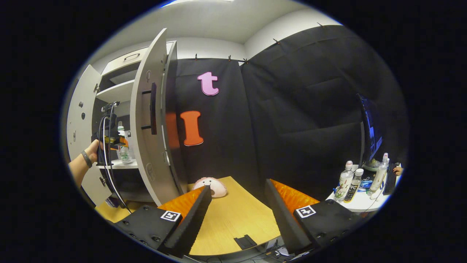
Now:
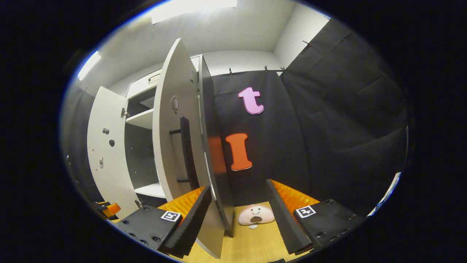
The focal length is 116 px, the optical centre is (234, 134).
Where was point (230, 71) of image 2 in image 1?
[195, 56]
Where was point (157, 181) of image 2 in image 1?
[117, 157]
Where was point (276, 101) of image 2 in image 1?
[231, 86]
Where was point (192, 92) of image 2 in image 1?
[159, 71]
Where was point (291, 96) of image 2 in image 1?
[246, 84]
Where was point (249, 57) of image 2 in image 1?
[218, 46]
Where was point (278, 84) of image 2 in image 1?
[237, 73]
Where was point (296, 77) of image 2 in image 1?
[255, 69]
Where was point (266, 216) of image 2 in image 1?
[218, 189]
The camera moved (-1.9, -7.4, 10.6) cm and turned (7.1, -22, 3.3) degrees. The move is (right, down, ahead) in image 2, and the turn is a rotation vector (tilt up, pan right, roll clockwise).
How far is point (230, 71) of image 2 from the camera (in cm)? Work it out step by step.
Same point in image 1: (195, 56)
Lens distortion: too large to triangulate
Depth by eye ≈ 101.9 cm
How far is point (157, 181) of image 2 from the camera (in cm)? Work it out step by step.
Same point in image 1: (117, 157)
Lens distortion: too large to triangulate
Depth by eye ≈ 66.1 cm
